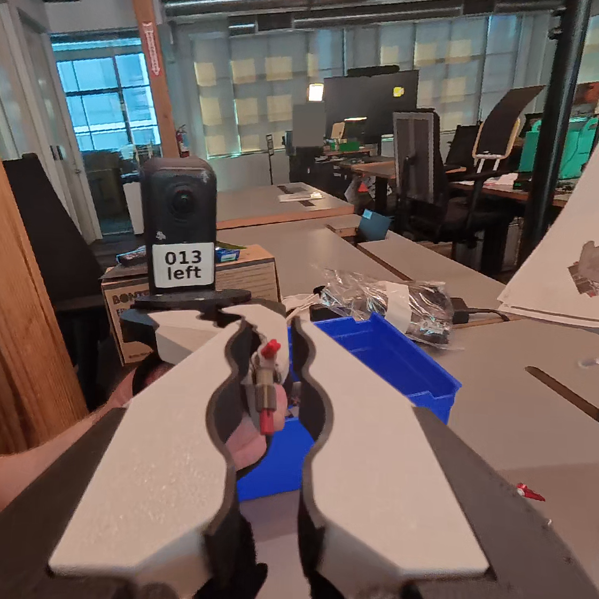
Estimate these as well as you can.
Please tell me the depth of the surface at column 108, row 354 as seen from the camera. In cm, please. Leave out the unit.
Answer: 117.0
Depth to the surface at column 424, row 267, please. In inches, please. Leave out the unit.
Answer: 44.6
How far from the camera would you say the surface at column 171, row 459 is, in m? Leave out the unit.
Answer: 0.075
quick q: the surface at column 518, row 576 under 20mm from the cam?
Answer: No.
